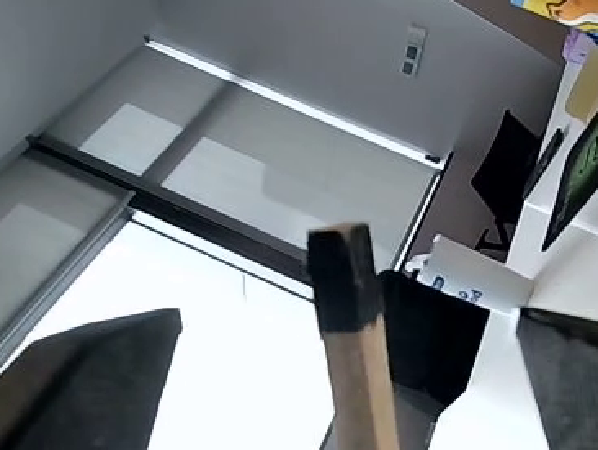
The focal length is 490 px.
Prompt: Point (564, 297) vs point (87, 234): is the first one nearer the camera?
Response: yep

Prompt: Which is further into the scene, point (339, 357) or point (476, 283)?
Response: point (476, 283)

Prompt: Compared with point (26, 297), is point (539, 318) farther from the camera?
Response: nope

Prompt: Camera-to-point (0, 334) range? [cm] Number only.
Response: 211.2

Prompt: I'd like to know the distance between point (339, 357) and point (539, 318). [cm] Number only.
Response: 3.6

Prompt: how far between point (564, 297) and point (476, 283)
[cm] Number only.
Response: 17.8

